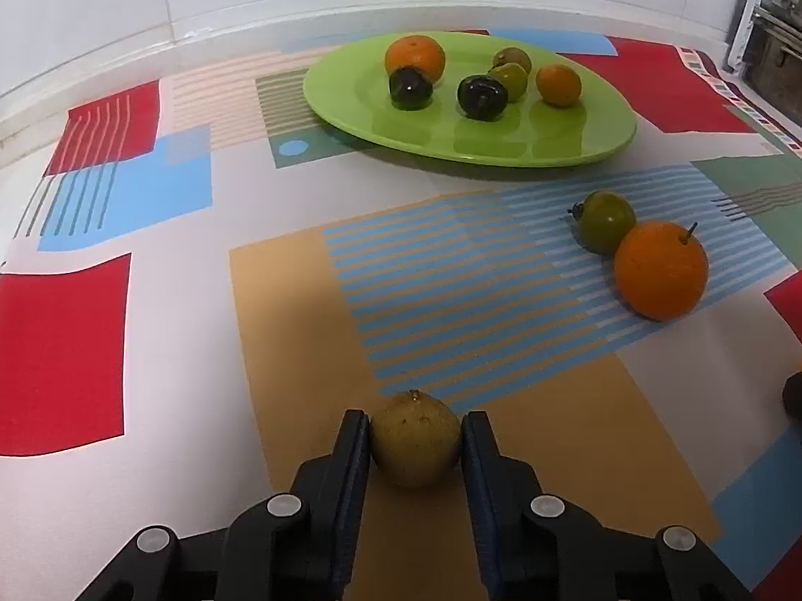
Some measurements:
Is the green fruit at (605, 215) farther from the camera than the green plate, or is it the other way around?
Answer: The green plate.
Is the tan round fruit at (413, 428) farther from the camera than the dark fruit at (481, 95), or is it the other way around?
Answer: The dark fruit.
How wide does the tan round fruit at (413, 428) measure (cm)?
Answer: About 2 centimetres.
